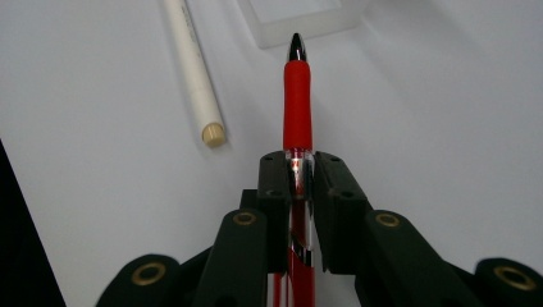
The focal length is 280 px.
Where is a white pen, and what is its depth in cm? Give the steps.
Position in the image: (188, 54)
Opposite edges: (184, 75), (205, 69)
Size in the image = √((205 − 184)² + (75 − 69)²) = 22 px
Physical size ≈ 1.2 cm
Distance from the camera = focal length × physical size ÷ size in the image = 280 × 1.2 ÷ 22 = 15.3 cm
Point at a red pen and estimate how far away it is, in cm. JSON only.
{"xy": [299, 283], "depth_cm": 8.3}
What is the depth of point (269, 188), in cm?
7.5
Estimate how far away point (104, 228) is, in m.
0.12
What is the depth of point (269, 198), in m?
0.07
